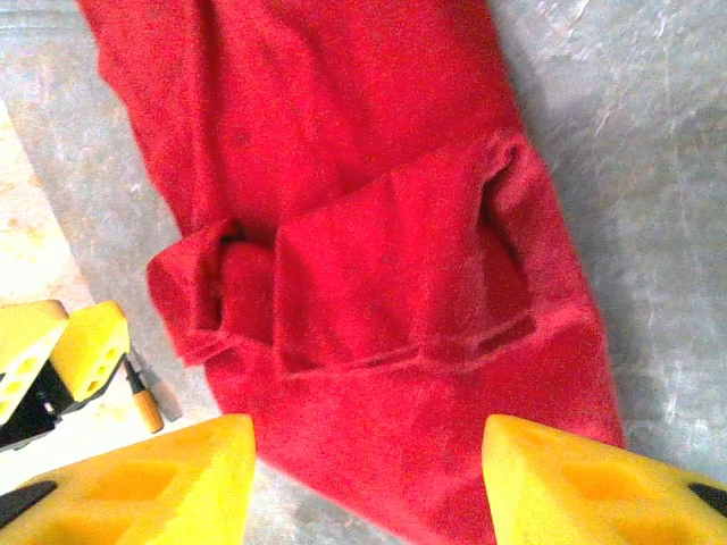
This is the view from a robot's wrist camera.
Between the spot at (357, 334) and the spot at (703, 137), what's the distance?
A: 28.5 cm B: 6.7 cm C: 17.6 cm D: 10.9 cm
Answer: D
What's the additional depth of the spot at (357, 334) compared with the spot at (612, 480)?
A: 2.0 cm B: 16.6 cm C: 8.2 cm D: 4.1 cm
Answer: C
Depth-wise, how much farther is the spot at (218, 274) than the spot at (638, 131)?
A: 9.1 cm B: 15.6 cm C: 26.9 cm
Answer: A
Need depth of the spot at (518, 260) from the camera.
A: 11.9 cm B: 7.5 cm
Answer: A
How far does the camera sit from the spot at (311, 321)?
A: 16.2 cm B: 7.8 cm
Answer: A
Find the distance between the spot at (703, 137) and the camera.
A: 10.0 cm B: 20.5 cm C: 4.9 cm D: 42.0 cm
Answer: A
The spot at (518, 260) from the spot at (612, 480), distance?
A: 13.3 cm B: 6.1 cm
Answer: B
Give me the direct distance from the spot at (218, 274) to the spot at (638, 131).
A: 16.5 cm B: 38.4 cm C: 25.2 cm
Answer: A
